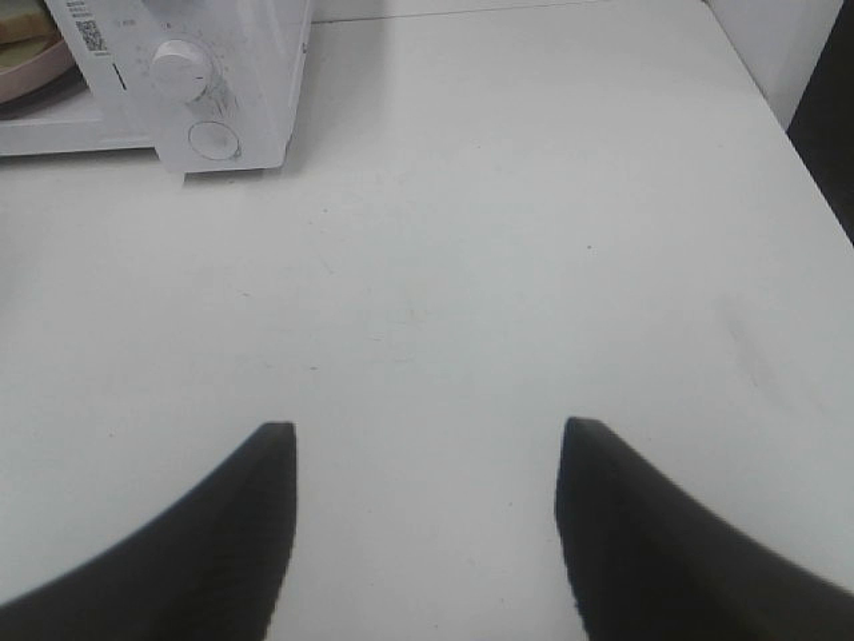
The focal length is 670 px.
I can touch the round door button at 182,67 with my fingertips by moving 15.1 cm left, 5.5 cm up and 36.0 cm forward.
